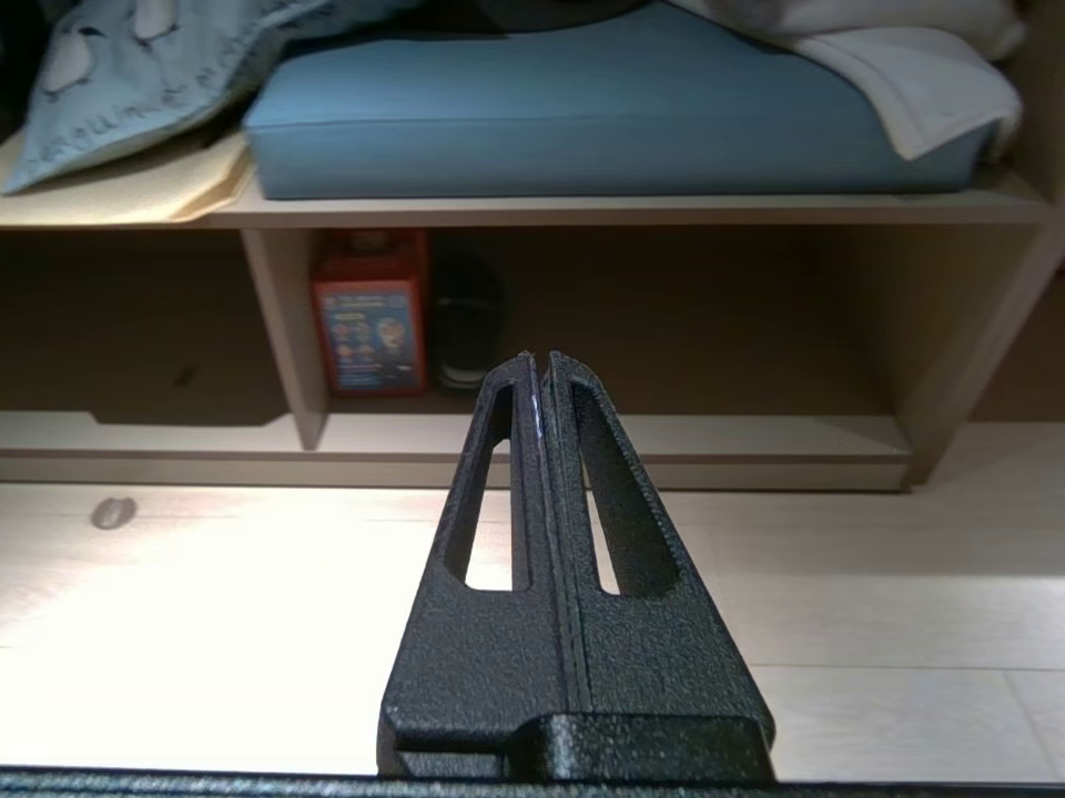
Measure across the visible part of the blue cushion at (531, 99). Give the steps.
Physical span ≈ 57.6 cm
Opposite edges: (255, 103), (862, 96)
Span in the image = √((862 - 255)² + (103 - 96)²) = 607 px
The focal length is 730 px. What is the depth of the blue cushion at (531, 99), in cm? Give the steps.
Distance from the camera = focal length · physical span / span in the image = 730 · 57.6 / 607 = 69.3 cm
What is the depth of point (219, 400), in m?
1.038
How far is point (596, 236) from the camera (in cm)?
126.2
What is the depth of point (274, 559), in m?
0.928
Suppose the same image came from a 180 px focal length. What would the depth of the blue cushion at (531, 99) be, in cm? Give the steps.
Distance from the camera = focal length · physical span / span in the image = 180 · 57.6 / 607 = 17.1 cm
